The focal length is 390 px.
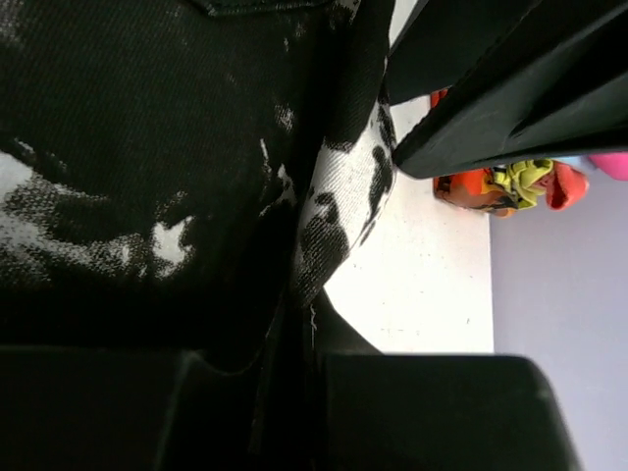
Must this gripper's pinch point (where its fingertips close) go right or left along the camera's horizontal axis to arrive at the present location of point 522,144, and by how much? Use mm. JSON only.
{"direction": "right", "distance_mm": 73}

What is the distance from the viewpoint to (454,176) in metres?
0.343

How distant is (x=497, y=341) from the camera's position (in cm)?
59.1

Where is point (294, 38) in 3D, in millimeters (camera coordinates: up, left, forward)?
(74, 7, 140)

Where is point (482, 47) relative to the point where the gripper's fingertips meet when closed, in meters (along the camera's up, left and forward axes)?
(0.093, -0.073, 0.001)

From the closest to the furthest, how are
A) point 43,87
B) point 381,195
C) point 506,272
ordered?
point 43,87 < point 381,195 < point 506,272

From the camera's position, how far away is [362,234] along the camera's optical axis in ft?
0.386

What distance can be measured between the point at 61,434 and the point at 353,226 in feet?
0.291

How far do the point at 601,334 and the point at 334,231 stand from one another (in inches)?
22.84

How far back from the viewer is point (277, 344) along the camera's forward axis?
0.082 metres

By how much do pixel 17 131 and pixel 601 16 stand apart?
0.397 feet

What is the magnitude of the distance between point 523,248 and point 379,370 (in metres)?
0.626

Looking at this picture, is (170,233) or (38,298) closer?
(38,298)

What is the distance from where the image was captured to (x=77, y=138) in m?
0.080

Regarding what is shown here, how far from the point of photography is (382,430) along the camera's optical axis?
0.030 m

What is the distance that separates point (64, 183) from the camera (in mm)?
77

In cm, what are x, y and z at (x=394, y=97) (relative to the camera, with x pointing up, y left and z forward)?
(6.1, -3.4, 16.4)

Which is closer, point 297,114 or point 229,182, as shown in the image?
point 229,182

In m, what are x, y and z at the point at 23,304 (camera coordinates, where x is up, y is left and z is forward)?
(-0.012, 0.056, 0.074)

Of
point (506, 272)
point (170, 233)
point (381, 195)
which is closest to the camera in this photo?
point (170, 233)

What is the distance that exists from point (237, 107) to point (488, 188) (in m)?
0.317

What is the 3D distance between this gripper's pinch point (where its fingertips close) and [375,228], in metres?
0.104

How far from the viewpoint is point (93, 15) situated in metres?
0.083

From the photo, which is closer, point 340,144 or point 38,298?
point 38,298

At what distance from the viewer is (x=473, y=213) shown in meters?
0.492

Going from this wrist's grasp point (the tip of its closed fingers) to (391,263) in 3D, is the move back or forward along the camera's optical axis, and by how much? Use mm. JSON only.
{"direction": "forward", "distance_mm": 109}

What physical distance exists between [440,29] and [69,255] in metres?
0.146
